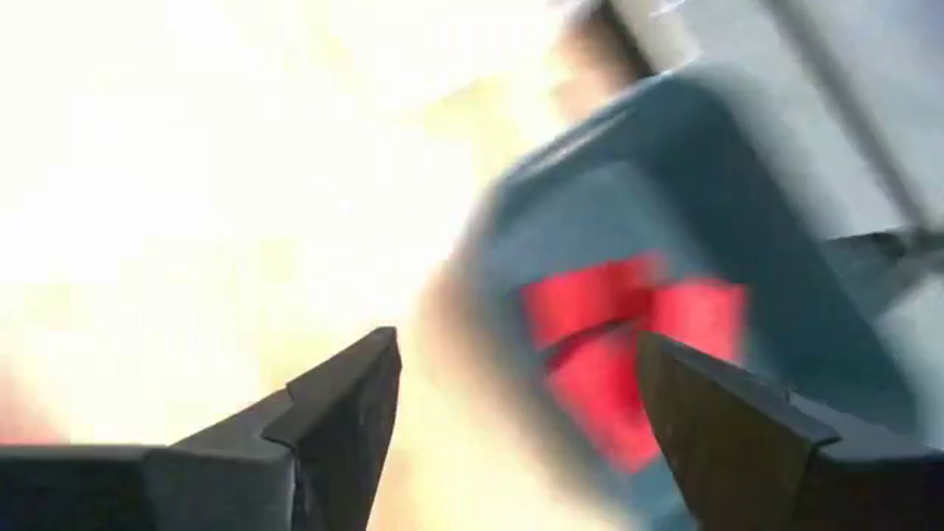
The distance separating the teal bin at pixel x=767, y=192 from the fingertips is 6.7in.
